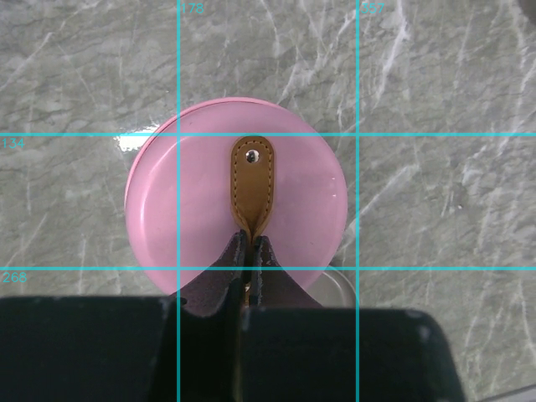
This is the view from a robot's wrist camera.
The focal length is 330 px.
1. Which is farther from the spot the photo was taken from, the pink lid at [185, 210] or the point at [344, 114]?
That's the point at [344, 114].
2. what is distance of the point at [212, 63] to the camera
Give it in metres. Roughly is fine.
Depth: 0.29 meters.
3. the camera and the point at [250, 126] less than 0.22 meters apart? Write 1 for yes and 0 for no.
1
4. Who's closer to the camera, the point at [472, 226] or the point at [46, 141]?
Going with the point at [46, 141].
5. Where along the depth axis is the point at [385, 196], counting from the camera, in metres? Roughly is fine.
0.34 meters or so.
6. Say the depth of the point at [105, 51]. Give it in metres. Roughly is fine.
I'd estimate 0.28 meters.
